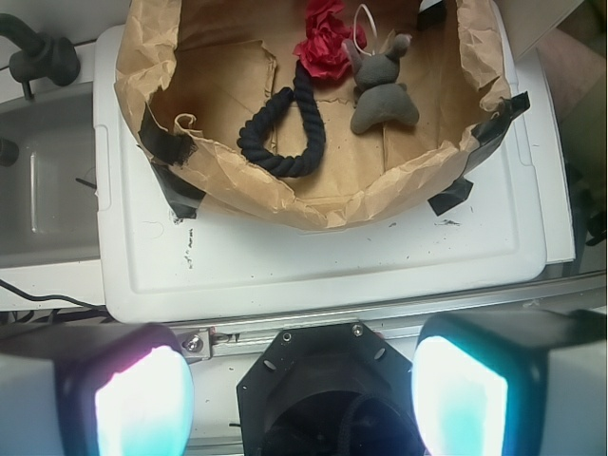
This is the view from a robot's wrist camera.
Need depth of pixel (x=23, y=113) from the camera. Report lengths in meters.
0.314 meters or so.

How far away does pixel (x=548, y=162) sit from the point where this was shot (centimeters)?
Looks like 28.1 centimeters.

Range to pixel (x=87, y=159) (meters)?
Roughly 0.319 meters.

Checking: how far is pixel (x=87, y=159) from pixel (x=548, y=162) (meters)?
Estimated: 0.463 meters.

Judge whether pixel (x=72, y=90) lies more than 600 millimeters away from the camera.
no

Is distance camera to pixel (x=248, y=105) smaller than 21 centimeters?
no

